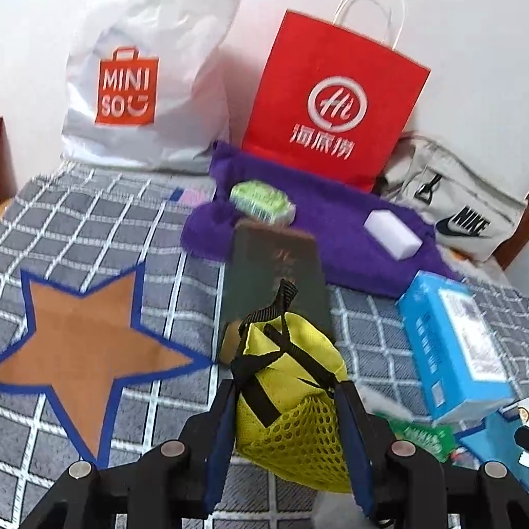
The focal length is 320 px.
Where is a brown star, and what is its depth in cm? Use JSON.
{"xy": [81, 342], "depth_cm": 20.9}
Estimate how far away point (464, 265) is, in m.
0.534
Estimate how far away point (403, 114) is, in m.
0.388
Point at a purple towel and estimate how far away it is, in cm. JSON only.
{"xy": [333, 229], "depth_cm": 42.4}
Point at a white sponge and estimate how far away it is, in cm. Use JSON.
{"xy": [394, 226], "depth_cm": 44.2}
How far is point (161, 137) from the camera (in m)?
0.335
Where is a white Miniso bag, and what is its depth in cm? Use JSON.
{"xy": [137, 80], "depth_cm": 26.1}
